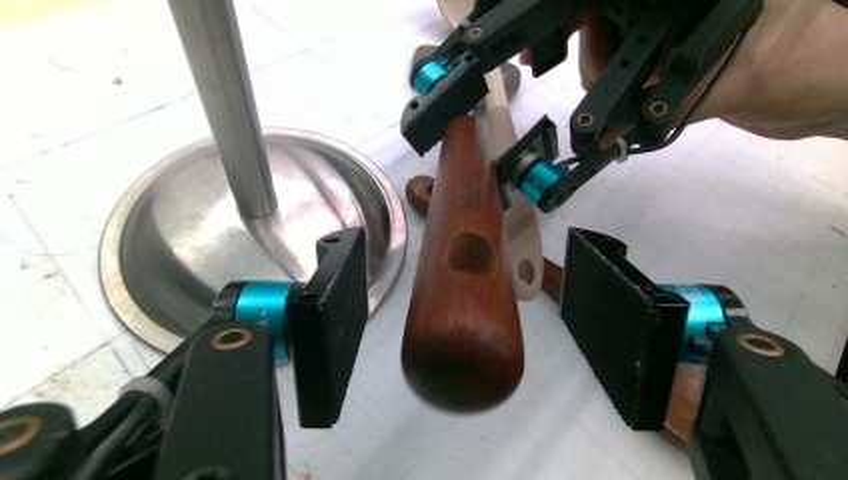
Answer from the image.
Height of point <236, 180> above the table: 1.7 inches
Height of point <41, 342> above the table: 0.0 inches
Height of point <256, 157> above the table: 2.2 inches
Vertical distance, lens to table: 7.6 inches
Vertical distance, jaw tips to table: 3.8 inches
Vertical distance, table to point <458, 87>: 3.3 inches
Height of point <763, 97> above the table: 4.0 inches
